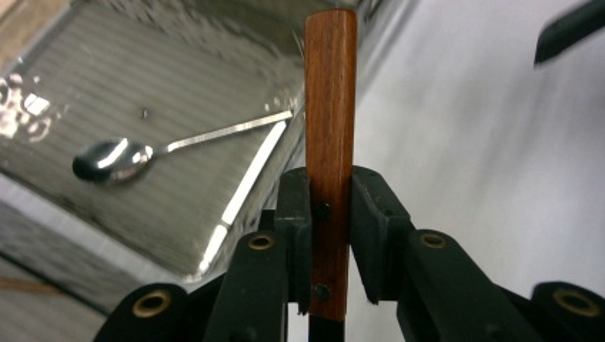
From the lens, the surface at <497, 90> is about 26 centimetres away.
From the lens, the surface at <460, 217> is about 23 centimetres away.
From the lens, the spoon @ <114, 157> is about 22 centimetres away.
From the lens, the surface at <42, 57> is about 27 centimetres away.
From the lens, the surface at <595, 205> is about 23 centimetres away.
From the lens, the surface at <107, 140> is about 23 centimetres away.
